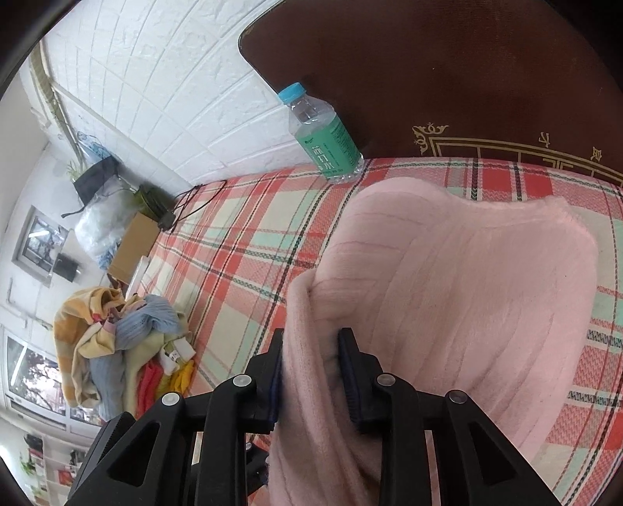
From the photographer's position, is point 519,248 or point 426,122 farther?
point 426,122

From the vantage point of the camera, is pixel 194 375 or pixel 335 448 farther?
pixel 194 375

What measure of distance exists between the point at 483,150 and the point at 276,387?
30.6 centimetres

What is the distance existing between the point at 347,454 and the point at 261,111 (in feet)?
1.432

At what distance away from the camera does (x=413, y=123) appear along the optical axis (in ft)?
0.741

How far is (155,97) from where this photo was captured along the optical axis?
1.110ft

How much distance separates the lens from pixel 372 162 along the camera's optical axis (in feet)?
1.022

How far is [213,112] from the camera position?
361 millimetres

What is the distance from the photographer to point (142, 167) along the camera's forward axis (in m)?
0.773

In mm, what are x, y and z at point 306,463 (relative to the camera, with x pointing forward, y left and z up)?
(67, 2, -69)

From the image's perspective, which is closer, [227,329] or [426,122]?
[426,122]

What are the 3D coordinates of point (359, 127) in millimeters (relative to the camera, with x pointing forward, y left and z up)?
(272, -62, 193)

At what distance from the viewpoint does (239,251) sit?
0.397 meters

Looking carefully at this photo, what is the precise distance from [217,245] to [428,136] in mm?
419

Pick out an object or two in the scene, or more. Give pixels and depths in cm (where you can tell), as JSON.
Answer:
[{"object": "sweater", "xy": [467, 296], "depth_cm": 14.2}, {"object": "dark wooden headboard", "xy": [467, 66]}, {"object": "cardboard box", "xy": [134, 245], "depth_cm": 88.2}]

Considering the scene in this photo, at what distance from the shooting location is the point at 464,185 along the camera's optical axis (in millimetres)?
206

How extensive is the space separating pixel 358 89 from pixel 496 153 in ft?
0.582

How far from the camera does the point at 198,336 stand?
14.64 inches
